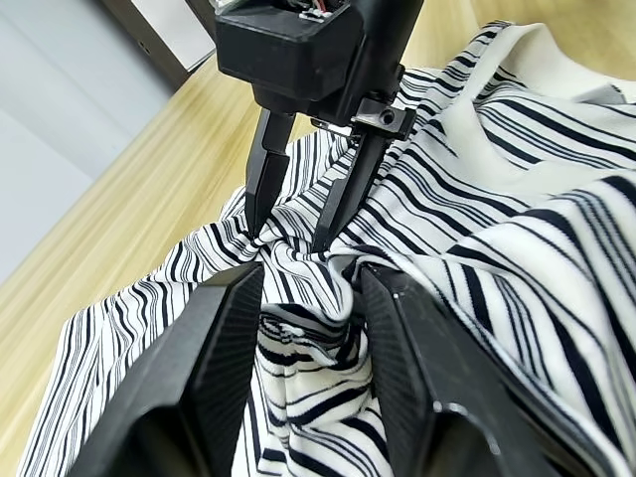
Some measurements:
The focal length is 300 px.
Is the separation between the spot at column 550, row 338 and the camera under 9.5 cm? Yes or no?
Yes.

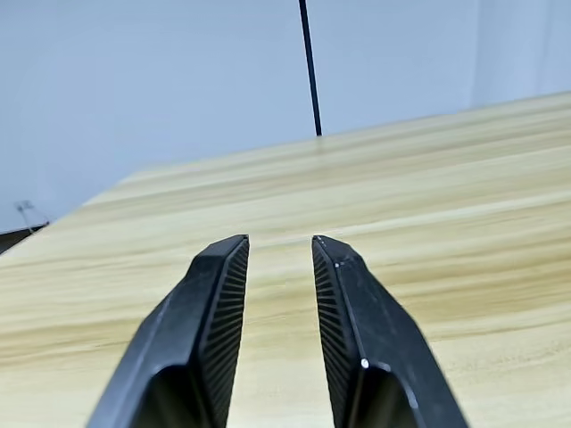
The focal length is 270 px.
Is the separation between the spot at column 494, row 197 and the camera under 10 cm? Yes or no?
No.

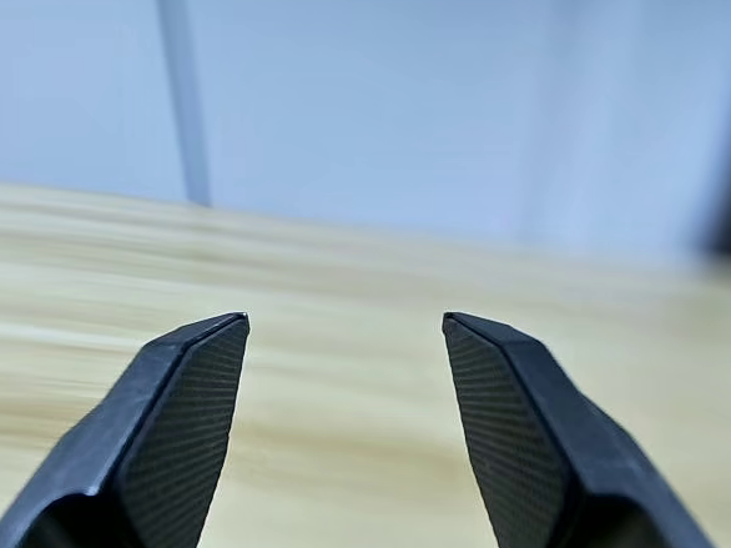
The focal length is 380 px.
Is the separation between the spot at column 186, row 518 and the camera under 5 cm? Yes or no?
No.

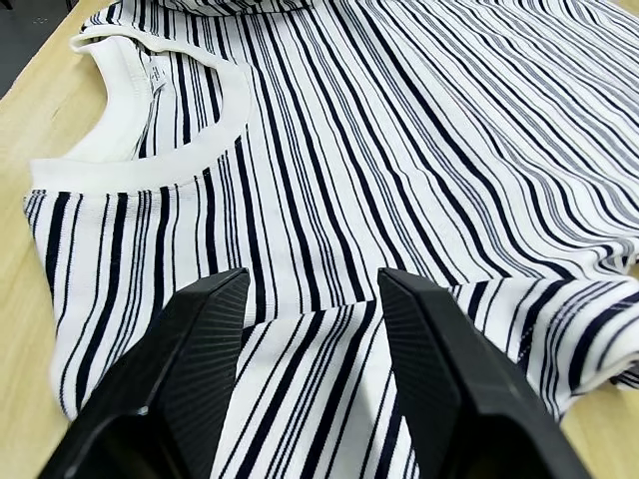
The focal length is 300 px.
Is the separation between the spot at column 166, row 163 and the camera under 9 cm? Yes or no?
No.

